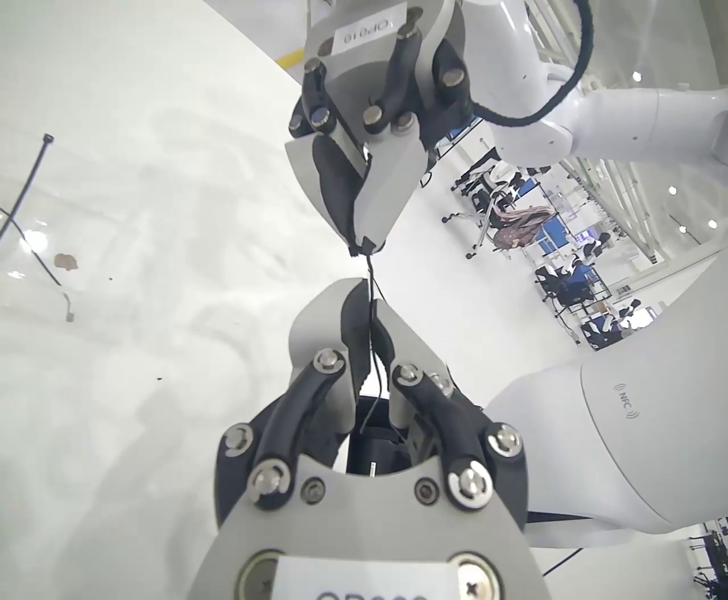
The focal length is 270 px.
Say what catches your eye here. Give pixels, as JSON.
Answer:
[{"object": "zip tie", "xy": [372, 278]}]

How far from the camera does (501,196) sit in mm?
2961

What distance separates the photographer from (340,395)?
0.288 feet

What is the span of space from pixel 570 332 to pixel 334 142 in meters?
5.114

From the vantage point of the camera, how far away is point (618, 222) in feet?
13.767

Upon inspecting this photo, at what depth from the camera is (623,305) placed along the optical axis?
4.308 metres

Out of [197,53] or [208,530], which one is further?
[197,53]

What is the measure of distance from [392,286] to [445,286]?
0.668m

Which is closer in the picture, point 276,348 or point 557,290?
point 276,348

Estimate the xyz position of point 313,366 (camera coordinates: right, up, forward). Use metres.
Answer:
(-0.018, -0.021, 0.085)

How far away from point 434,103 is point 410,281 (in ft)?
5.812

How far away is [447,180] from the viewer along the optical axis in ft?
12.155

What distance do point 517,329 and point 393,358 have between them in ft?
10.178

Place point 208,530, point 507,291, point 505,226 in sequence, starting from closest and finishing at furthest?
point 208,530 → point 505,226 → point 507,291

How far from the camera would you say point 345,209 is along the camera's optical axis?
10.0 centimetres

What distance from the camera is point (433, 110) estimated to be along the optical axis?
101mm

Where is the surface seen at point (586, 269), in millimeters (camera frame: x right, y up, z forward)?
(3332, 479, 4077)

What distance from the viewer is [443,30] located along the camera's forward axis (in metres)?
0.099
